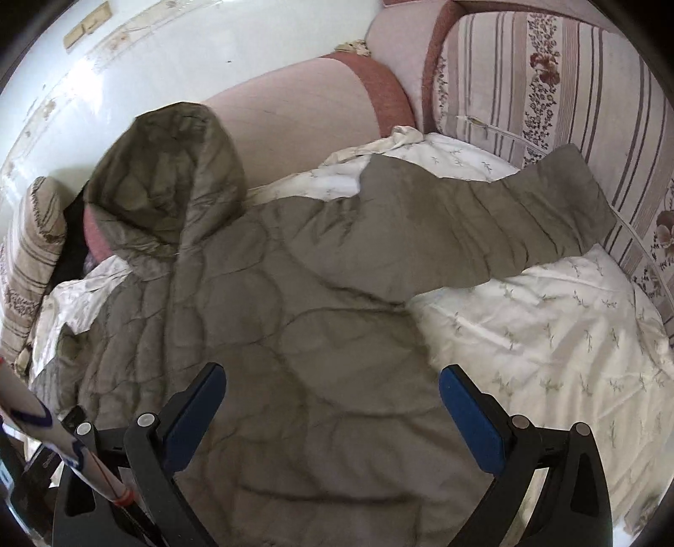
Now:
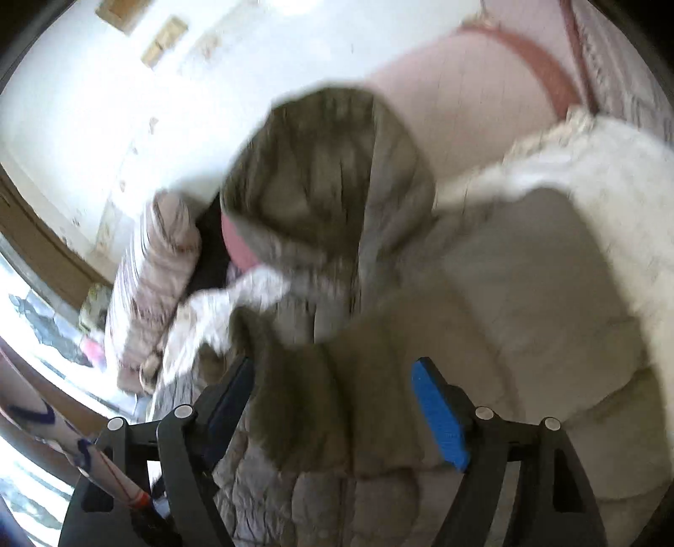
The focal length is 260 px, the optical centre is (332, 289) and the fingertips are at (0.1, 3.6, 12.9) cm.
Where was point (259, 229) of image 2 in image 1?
[110, 220]
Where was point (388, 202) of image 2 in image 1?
[205, 200]
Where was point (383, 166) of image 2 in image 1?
[205, 172]
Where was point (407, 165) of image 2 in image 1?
[223, 172]
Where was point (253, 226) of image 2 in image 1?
[106, 218]
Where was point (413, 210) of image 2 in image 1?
[224, 206]
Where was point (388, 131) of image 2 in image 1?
[214, 144]
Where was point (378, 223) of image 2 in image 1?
[197, 216]
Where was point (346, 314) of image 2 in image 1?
[167, 289]
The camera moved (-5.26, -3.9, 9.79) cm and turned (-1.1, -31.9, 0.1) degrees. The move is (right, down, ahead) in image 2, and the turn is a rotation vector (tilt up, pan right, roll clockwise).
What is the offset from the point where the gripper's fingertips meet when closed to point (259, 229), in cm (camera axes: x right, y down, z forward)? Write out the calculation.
In image 1: (110, 220)
Lens distortion: too large to triangulate
Depth ≈ 34.3 cm
Right of the camera ≈ -10.2 cm
Down from the camera ≈ -8.4 cm
Offset = (right, down, depth) - fingertips = (-10.2, -8.4, 34.3) - (0.1, 3.6, 12.9) = (-10.3, -12.0, 21.4) cm
Between the fingers? no
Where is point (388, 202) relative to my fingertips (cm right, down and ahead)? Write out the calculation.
In image 1: (205, 200)
Lens distortion: too large to triangulate
Depth ≈ 30.6 cm
Right of the camera ≈ 6.9 cm
Down from the camera ≈ -10.9 cm
Offset = (right, down, depth) - fingertips = (6.9, -10.9, 30.6) - (0.1, 3.6, 12.9) = (6.8, -14.5, 17.7) cm
Between the fingers? no
